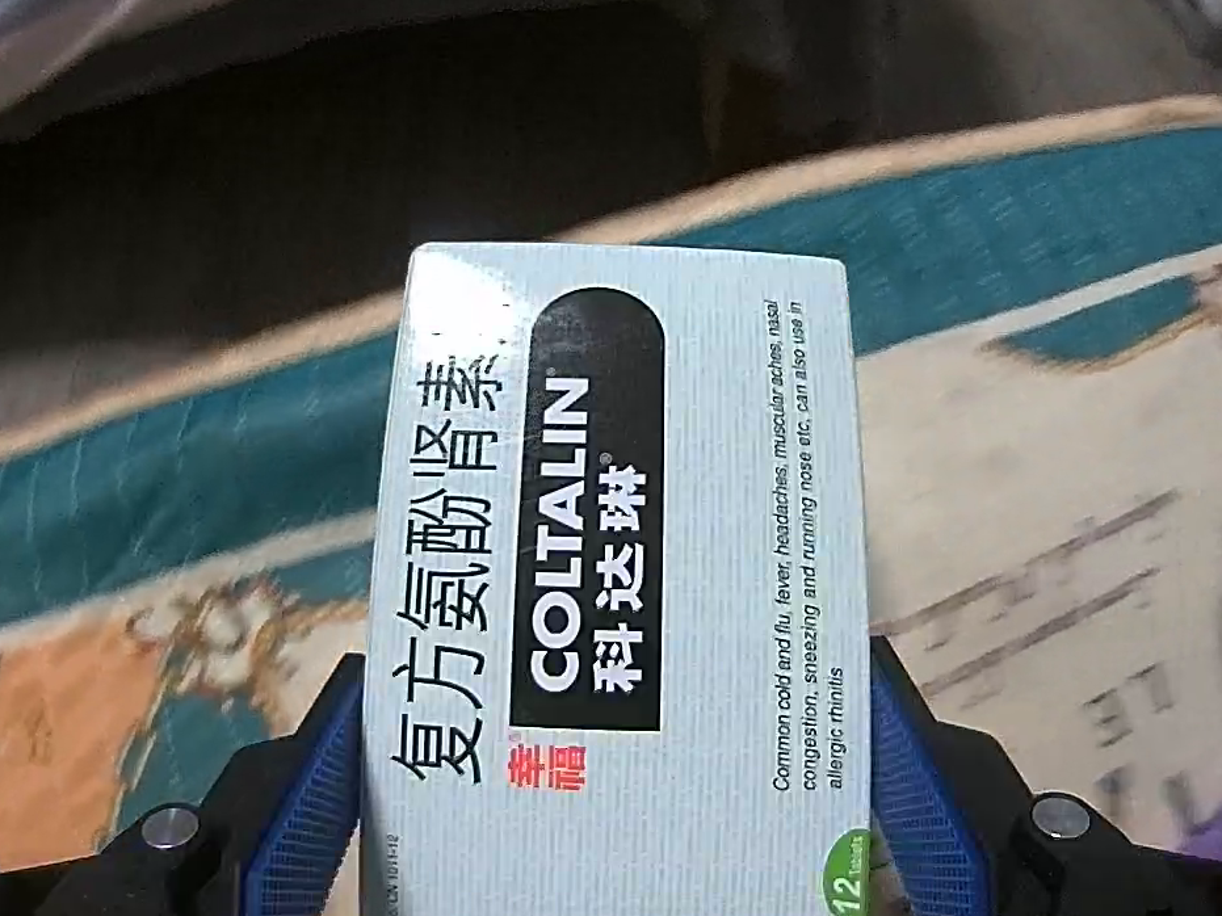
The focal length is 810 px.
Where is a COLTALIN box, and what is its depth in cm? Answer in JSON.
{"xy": [614, 677], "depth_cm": 10.4}
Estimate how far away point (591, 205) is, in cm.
52.3
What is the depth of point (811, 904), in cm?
9.4
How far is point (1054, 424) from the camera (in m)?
0.189
